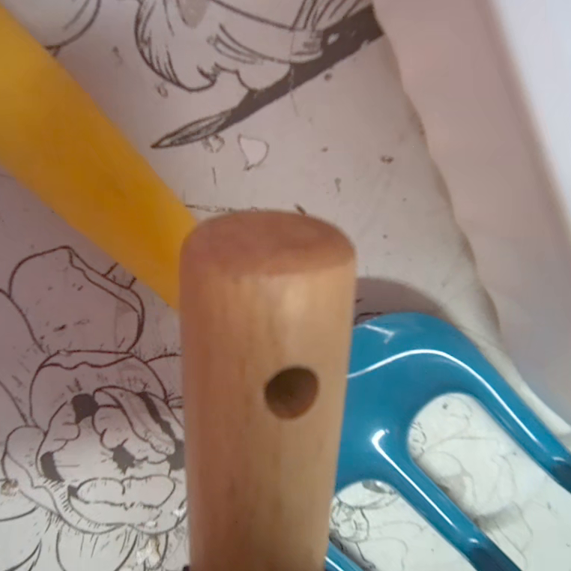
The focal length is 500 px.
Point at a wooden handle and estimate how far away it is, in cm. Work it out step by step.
Pixel: (258, 471)
Endpoints: (186, 465), (336, 465)
Size in the image = 336 − 186 = 150 px
Real size ≈ 2.0 cm
Distance from the camera = focal length × real size ÷ size in the image = 500 × 2.0 ÷ 150 = 6.7 cm
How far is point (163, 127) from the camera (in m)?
0.122
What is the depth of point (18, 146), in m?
0.104
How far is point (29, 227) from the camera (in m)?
0.125
